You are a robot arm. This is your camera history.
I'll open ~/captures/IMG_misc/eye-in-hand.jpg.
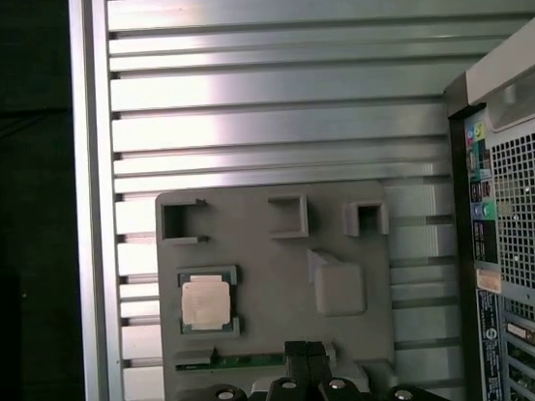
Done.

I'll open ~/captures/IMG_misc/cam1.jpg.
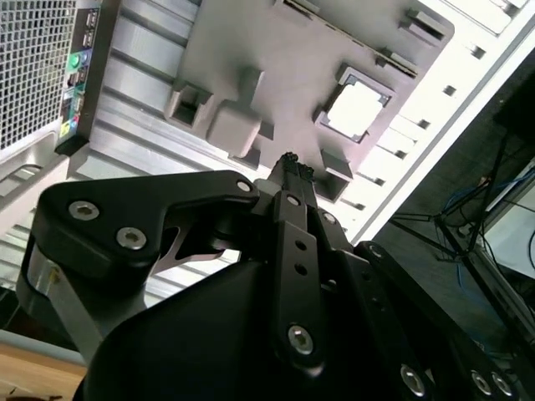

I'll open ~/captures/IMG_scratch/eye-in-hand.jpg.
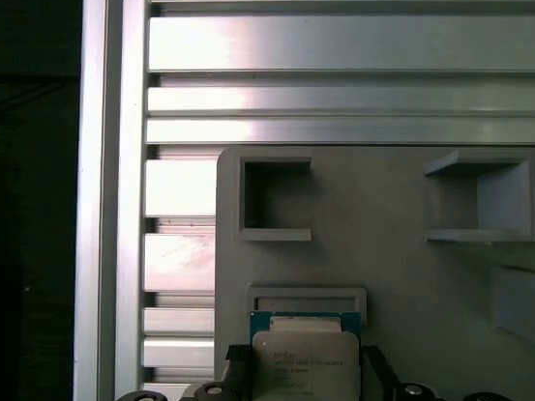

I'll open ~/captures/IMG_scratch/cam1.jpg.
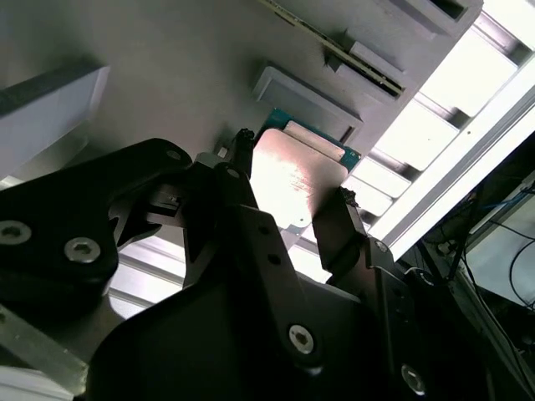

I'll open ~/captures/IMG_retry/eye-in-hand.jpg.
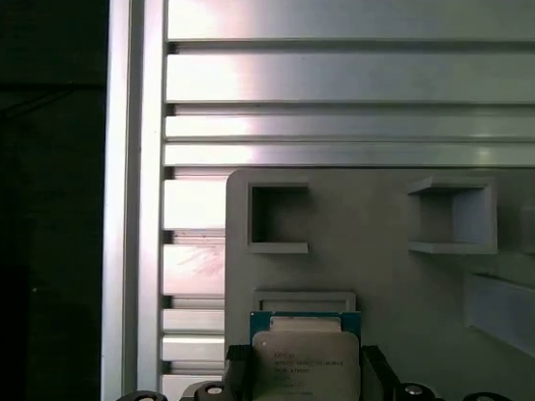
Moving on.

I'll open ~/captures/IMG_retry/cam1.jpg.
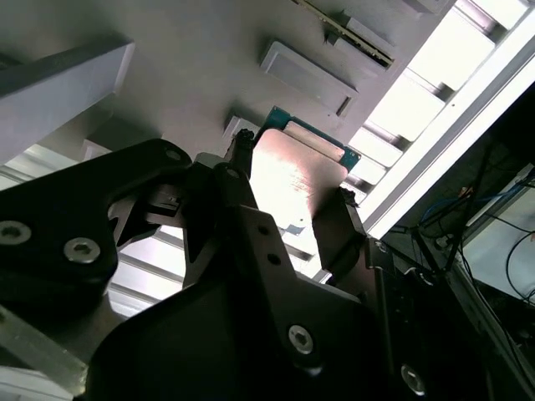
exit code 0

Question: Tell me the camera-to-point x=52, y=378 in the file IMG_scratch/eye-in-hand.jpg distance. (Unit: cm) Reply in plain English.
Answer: Maybe 104.4 cm.

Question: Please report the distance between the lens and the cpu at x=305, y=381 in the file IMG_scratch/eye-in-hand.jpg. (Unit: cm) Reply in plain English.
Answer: Approximately 14.8 cm.

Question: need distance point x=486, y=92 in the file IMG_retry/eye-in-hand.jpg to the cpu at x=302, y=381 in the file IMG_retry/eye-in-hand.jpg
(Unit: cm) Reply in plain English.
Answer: About 20.2 cm, straight-line.

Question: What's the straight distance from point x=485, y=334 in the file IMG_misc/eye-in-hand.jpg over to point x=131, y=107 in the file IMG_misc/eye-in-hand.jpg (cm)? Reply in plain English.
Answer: About 39.8 cm.

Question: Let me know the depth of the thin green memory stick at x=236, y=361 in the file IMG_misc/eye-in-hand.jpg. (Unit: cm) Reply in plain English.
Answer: I'd estimate 34.5 cm.

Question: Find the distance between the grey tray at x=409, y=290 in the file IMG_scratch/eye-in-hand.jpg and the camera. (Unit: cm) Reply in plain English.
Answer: 19.3 cm, roughly.

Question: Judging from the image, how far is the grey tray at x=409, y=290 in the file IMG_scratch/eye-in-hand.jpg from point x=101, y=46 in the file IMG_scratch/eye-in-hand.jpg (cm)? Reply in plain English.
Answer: Close to 21.2 cm.

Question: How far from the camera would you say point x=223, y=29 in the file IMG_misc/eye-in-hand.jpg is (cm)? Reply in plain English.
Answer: That's 38.2 cm.

